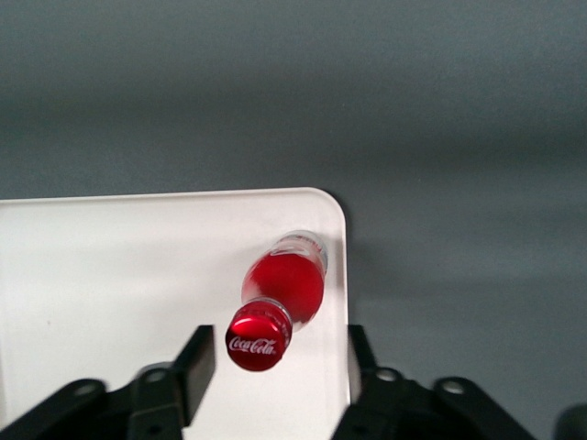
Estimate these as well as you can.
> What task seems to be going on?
Picking up or placing a bottle
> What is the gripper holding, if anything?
Nothing, its jaws are open
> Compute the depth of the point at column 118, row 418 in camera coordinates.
about 93 mm
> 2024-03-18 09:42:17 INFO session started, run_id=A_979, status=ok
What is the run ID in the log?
The run ID is A_979.
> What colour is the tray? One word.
White
